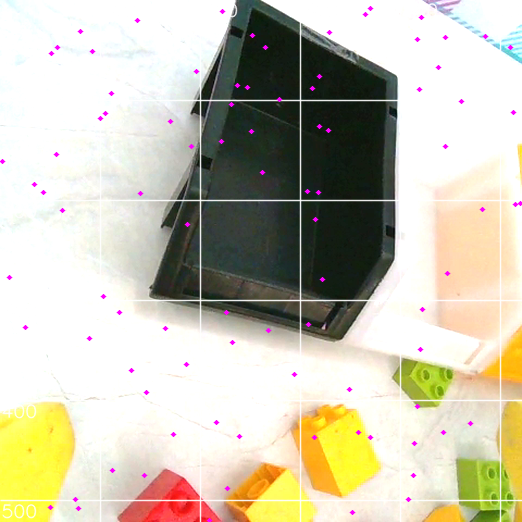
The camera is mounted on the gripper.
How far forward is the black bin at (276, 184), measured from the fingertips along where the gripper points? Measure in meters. Roughly 0.240 metres ahead of the tips.
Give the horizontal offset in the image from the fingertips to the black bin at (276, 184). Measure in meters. For the black bin at (276, 184): 0.003 metres to the left.
